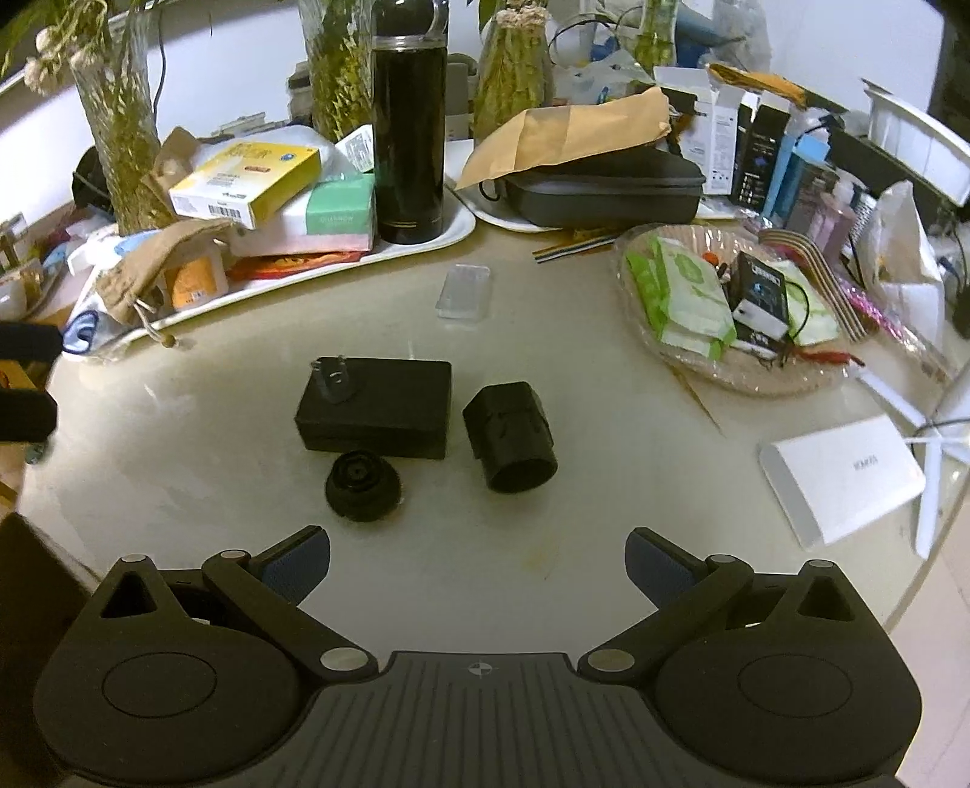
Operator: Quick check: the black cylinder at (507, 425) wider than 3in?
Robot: no
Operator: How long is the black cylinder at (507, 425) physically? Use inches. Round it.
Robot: 2
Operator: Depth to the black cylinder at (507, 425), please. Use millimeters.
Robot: 230
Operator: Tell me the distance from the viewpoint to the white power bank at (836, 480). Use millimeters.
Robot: 228
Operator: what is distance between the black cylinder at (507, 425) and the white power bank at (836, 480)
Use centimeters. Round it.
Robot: 22
